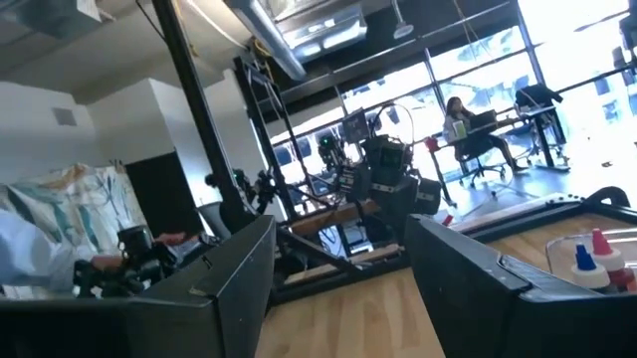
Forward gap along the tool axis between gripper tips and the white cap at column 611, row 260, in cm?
About 17.7 centimeters along the axis.
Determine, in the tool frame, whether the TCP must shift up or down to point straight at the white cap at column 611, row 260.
You'd move down.
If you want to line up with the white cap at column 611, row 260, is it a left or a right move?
For the white cap at column 611, row 260, it's right.
